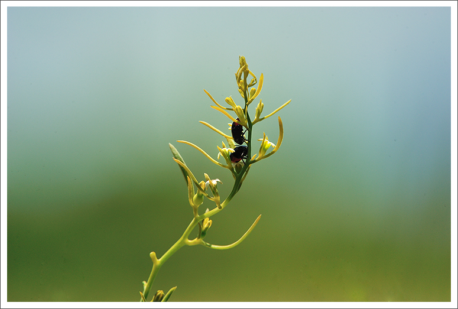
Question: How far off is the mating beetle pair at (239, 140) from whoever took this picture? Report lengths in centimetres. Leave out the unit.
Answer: 7.0

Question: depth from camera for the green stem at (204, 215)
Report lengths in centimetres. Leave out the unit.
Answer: 7.1

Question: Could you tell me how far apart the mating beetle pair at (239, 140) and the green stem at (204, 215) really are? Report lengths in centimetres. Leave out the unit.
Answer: 1.9

